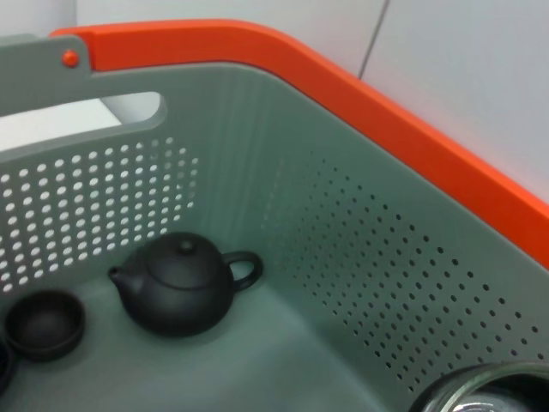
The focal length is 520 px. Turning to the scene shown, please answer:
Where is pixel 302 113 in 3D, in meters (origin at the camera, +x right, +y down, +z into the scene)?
(0.014, -0.060, 0.330)

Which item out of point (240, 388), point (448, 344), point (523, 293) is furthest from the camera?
point (240, 388)

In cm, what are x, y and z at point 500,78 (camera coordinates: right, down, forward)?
(10.6, -6.2, 25.3)

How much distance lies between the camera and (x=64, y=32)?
0.270 m

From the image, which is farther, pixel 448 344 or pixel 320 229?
pixel 320 229

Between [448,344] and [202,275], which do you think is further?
[202,275]

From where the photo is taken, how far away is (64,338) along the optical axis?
343mm

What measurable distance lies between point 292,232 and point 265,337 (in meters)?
0.081

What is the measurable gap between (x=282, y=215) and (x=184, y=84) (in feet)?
0.386

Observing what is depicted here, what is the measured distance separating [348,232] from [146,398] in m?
0.168

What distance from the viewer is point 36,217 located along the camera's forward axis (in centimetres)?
31.4

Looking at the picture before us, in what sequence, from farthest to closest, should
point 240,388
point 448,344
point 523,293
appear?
point 240,388, point 448,344, point 523,293

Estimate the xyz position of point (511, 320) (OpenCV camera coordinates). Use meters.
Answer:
(0.121, 0.059, 0.274)

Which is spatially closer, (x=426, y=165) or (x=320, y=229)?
(x=426, y=165)

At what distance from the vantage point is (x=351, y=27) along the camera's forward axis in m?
0.311

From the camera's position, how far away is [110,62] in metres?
0.287

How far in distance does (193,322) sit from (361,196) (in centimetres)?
14.1

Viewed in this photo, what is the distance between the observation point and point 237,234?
421mm

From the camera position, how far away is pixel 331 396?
36.4 cm

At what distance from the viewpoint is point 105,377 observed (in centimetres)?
34.0

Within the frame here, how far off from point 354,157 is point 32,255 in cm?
21.0

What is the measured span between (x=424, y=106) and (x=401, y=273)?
101 mm

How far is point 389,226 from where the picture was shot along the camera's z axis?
0.312m
